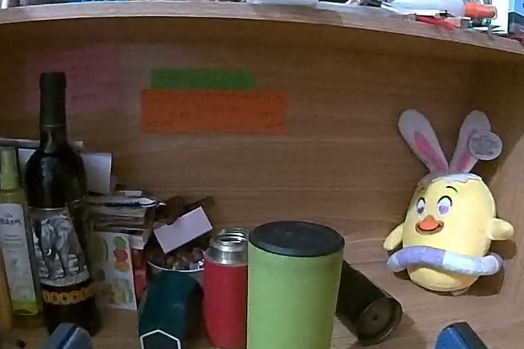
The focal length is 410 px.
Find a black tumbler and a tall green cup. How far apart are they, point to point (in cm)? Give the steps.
Black tumbler: at (370, 306), depth ≈ 44.2 cm
Tall green cup: at (288, 337), depth ≈ 27.5 cm
Difference in the image plane ≈ 10.4 cm
Depth difference = 44.2 − 27.5 = 16.7 cm
Straight-line distance = √(difference in the image plane² + depth difference²) = √(10.4² + 16.7²) = 19.7 cm
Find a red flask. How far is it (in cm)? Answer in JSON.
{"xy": [225, 288], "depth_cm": 41.4}
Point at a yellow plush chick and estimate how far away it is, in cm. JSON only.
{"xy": [449, 238], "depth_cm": 52.8}
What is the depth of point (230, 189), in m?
0.61
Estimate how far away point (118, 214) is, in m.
0.47
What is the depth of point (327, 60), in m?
0.57
